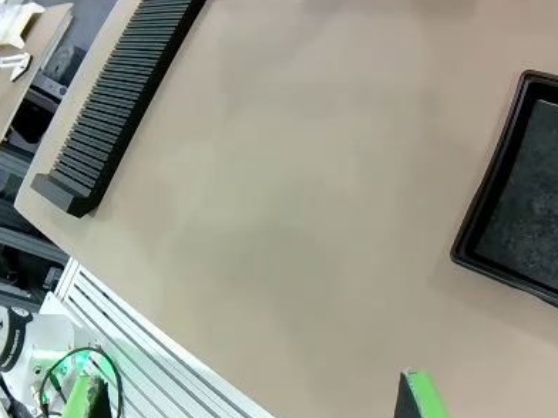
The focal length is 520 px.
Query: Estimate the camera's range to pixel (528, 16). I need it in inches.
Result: Around 18.5 in
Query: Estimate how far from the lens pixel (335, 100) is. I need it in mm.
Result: Around 581 mm
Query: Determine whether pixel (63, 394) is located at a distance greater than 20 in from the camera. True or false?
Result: True
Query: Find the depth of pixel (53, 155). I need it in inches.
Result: Around 37.2 in
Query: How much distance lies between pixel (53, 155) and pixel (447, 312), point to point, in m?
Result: Around 0.811 m
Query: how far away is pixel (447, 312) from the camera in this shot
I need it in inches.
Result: Around 16.7 in
